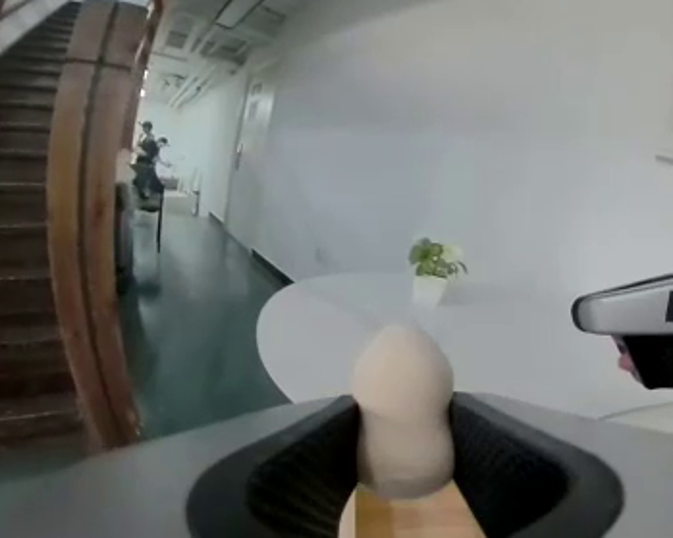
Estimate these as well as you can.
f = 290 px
In terms of distance to the camera, which is greater: the peg at x=403, y=386 or point x=238, y=66? Answer in JSON. Answer: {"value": "point x=238, y=66"}
Estimate how far the peg at x=403, y=386 lies from point x=238, y=66 in the physical scene. (in cm) Answer in JSON. Answer: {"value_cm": 467}
Give the depth of point x=257, y=22 relative to the camera. (in cm) Answer in JSON. Answer: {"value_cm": 259}
Point x=301, y=263 or point x=257, y=191, farther from camera? Answer in JSON. Answer: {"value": "point x=257, y=191"}
